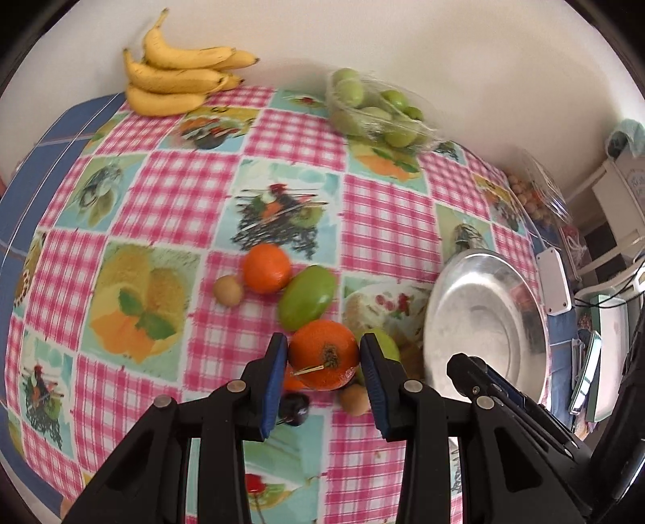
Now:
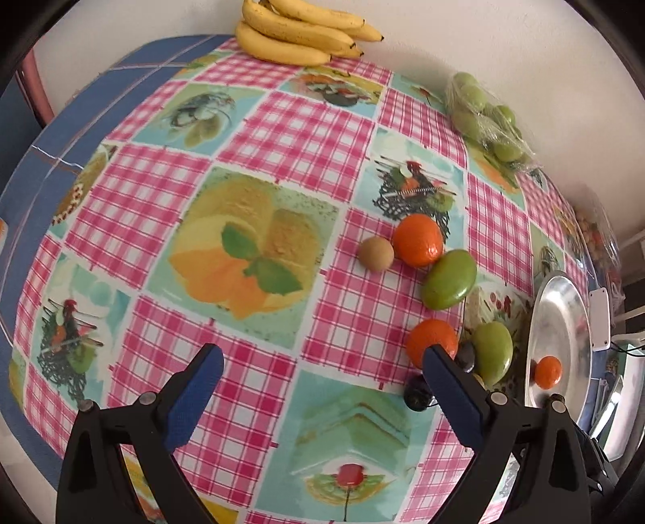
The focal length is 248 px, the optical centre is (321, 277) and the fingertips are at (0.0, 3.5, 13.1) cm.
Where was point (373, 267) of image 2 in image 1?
[225, 303]
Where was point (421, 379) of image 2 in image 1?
[288, 398]
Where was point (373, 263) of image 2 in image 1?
[223, 300]
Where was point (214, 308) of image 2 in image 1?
[122, 358]
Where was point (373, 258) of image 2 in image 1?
[221, 296]
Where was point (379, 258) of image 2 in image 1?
[225, 295]
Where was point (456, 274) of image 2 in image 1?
[302, 294]
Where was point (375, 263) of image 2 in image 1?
[224, 300]
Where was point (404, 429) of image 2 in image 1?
[291, 442]
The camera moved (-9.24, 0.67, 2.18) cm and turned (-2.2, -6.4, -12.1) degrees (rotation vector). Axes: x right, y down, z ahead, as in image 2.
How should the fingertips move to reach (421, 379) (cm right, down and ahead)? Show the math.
Match in image 1: (288, 398)
Lens distortion: too large to triangulate
Depth ~ 14.6 cm
Right of the camera ~ 6.7 cm
Down from the camera ~ 6.8 cm
From the fingertips = (right, down, depth) - fingertips = (6.7, 6.8, 14.6) - (0.0, 3.5, 13.1) = (6.7, 3.3, 1.5) cm
Between the fingers? no
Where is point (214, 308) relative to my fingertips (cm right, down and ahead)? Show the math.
Match in image 1: (122, 358)
Lens distortion: too large to triangulate
Depth ~ 15.2 cm
Right of the camera ~ -7.1 cm
Down from the camera ~ 2.1 cm
From the fingertips = (right, down, depth) - fingertips = (-7.1, 2.1, 15.2) - (0.0, 3.5, 13.1) = (-7.1, -1.4, 2.1) cm
Between the fingers? no
